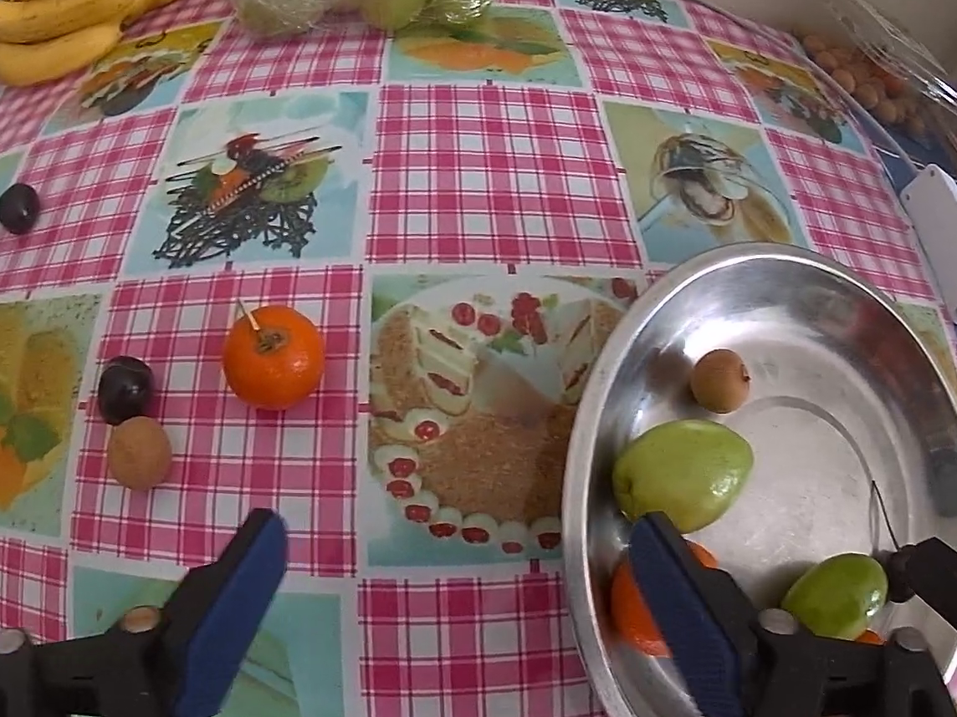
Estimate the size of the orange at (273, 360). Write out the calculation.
Real size ≈ 3.5 cm
Edges: (273, 306), (273, 409)
Size in the image = 409 - 306 = 103 px
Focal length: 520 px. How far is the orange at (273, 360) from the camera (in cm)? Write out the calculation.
Distance = focal length × real size / size in the image = 520 × 3.5 / 103 = 17.7 cm
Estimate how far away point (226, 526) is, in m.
0.168
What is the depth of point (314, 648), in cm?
15.4
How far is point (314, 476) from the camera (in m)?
0.177
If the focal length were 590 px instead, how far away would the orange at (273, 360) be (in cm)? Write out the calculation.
Distance = focal length × real size / size in the image = 590 × 3.5 / 103 = 20.0 cm
